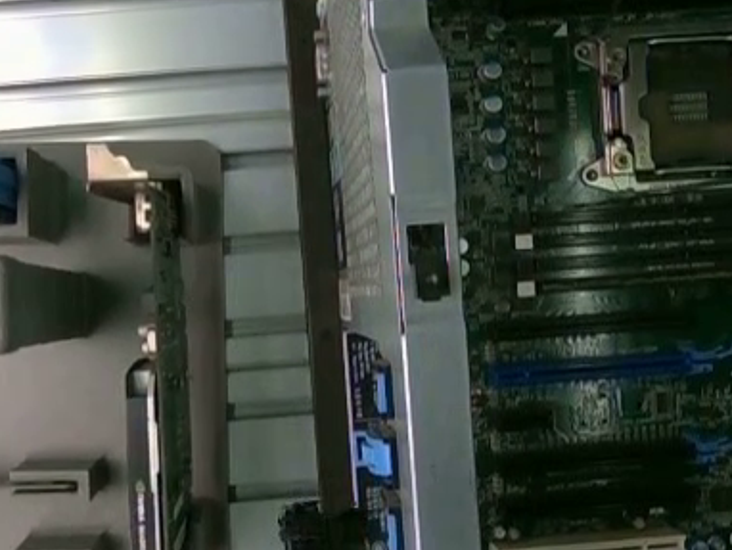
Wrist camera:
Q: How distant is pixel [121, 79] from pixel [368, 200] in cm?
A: 17.9 centimeters.
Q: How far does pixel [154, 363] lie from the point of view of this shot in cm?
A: 28.5 centimeters.
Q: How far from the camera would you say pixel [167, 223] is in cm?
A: 28.9 centimeters.
